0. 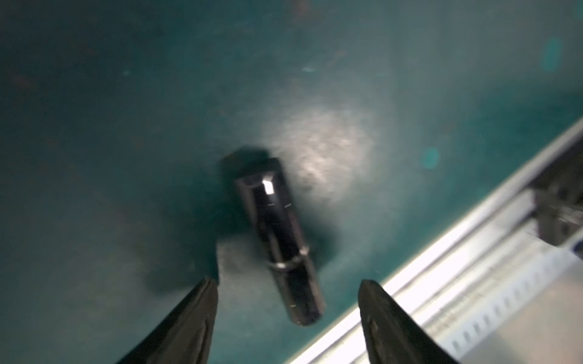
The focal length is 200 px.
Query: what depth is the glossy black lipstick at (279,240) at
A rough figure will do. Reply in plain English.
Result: The depth at the glossy black lipstick at (279,240) is 0.09 meters.
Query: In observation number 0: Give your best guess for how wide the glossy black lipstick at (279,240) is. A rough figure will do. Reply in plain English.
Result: The glossy black lipstick at (279,240) is approximately 0.02 meters in width.
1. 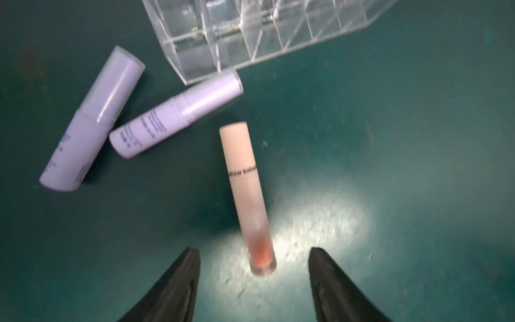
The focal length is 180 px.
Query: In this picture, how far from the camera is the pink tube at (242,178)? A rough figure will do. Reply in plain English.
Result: From where the picture was taken, the pink tube at (242,178) is about 0.11 meters away.
